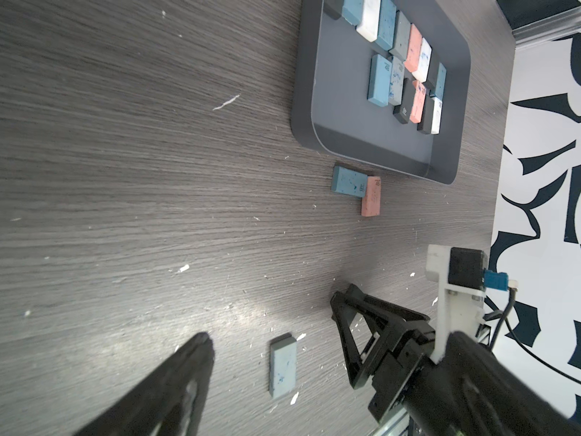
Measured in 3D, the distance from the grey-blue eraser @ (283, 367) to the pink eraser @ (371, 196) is 19 cm.
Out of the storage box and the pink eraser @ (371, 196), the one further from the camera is the pink eraser.
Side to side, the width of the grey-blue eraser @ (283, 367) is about 3 cm.
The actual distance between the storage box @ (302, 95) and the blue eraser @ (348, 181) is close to 10 cm.
